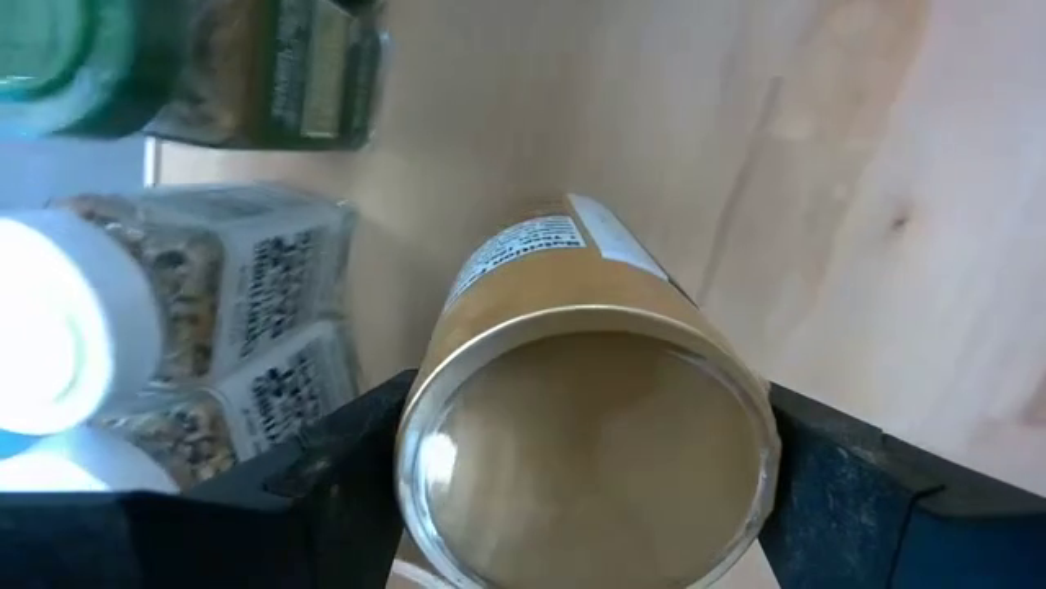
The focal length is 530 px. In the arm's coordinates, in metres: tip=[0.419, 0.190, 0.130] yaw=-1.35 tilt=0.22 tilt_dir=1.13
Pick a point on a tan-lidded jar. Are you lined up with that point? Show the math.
Tan-lidded jar: at (584, 440)
Going straight down, the gripper lands at: (575, 391)
Gap right in the image ≈ 0.003 m
Gap up in the image ≈ 0.004 m
Image right, in the arm's axes = (cos(yaw), sin(yaw)) = (cos(-1.35), sin(-1.35)) = (0.219, -0.976)
Image up, in the arm's axes = (-sin(yaw), cos(yaw)) = (0.976, 0.219)
Move = gap right * image right + gap up * image up = 0.003 * (0.219, -0.976) + 0.004 * (0.976, 0.219) = (0.005, -0.002) m
Goal = tip + move = (0.419, 0.190) + (0.005, -0.002) = (0.424, 0.188) m
Distance to move = sqrt(0.005^2 + (-0.002)^2) = 0.005 m
Lined up (within 0.02 m)? 0.005 < 0.02, so yes
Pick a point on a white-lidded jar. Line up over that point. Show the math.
White-lidded jar: at (48, 342)
Going straight down, the gripper lands at: (575, 391)
Gap right in the image ≈ -0.092 m
Gap up in the image ≈ 0.015 m
Image right, in the arm's axes = (cos(yaw), sin(yaw)) = (cos(-1.35), sin(-1.35)) = (0.219, -0.976)
Image up, in the arm's axes = (-sin(yaw), cos(yaw)) = (0.976, 0.219)
Move = gap right * image right + gap up * image up = -0.092 * (0.219, -0.976) + 0.015 * (0.976, 0.219) = (-0.006, 0.093) m
Goal = tip + move = (0.419, 0.190) + (-0.006, 0.093) = (0.413, 0.283) m
Distance to move = sqrt((-0.006)^2 + 0.093^2) = 0.093 m
Lined up already (within 0.02 m)? 0.093 >= 0.02, so no
